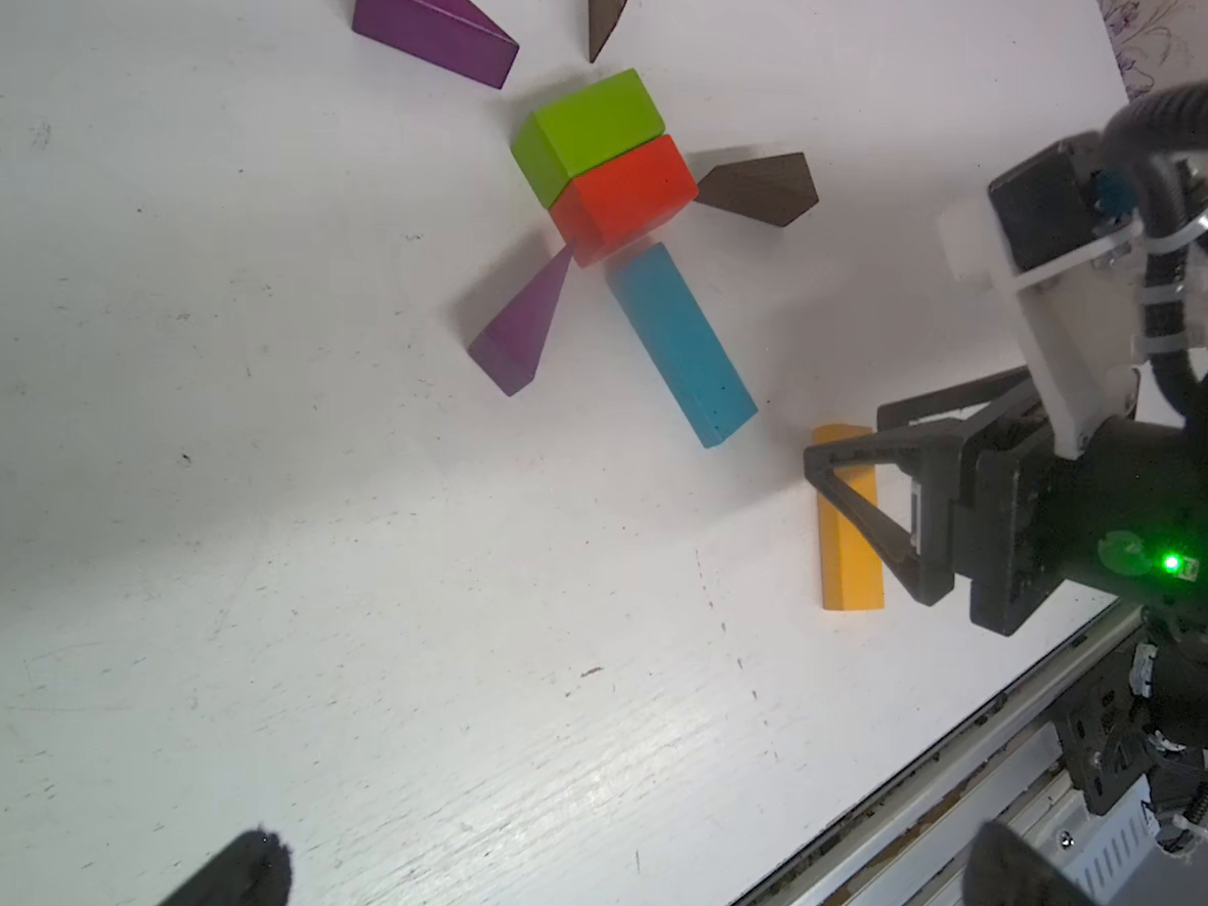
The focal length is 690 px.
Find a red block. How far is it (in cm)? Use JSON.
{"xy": [630, 191], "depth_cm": 30.2}
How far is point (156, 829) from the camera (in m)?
0.221
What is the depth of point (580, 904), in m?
0.281
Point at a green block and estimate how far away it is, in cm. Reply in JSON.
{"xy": [592, 129], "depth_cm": 29.8}
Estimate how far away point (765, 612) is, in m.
0.339
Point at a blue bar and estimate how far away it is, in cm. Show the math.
Position in the image: (682, 347)
Edges: (630, 255), (733, 435)
Apparent span = sqrt((733 - 630)**2 + (435 - 255)**2) = 207 px
True span ~ 9.2 cm
Depth = focal length * true span / apparent span = 690 * 9.2 / 207 = 30.7 cm
